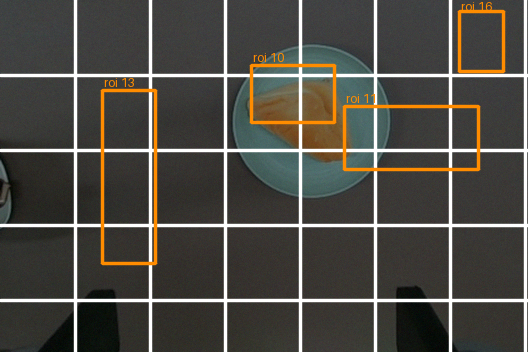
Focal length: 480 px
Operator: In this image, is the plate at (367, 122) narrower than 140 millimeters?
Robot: No.
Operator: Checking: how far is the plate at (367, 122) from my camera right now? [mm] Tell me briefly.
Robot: 618 millimeters.
